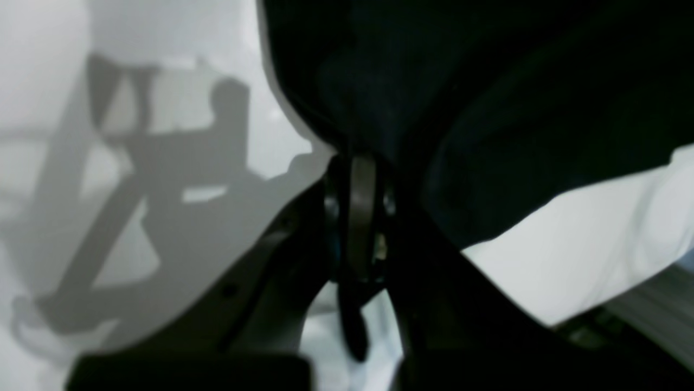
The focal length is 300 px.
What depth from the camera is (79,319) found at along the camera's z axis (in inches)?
4.75

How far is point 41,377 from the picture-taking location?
129 mm

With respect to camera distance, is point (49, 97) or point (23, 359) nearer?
point (49, 97)

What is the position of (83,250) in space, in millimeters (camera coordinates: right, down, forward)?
(-101, 19, 109)

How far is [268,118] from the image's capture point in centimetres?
10.5

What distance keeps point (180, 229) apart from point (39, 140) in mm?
49

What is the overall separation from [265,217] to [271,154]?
0.026 m

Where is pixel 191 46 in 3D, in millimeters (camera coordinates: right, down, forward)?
(-49, -46, 89)

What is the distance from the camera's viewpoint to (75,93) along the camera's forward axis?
8.7cm

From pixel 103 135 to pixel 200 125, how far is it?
0.030 metres

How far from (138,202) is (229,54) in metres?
0.062

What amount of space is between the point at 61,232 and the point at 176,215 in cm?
3.9

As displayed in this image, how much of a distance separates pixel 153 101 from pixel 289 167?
4.8cm

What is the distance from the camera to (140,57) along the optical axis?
87 mm

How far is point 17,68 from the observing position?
7.9 cm

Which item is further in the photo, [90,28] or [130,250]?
[130,250]

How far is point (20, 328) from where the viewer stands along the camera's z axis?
0.384ft

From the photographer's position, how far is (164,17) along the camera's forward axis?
8.5 centimetres

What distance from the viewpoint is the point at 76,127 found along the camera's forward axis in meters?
0.091

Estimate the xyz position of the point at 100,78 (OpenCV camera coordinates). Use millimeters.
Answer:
(-75, -36, 87)

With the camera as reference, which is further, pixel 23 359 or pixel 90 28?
pixel 23 359
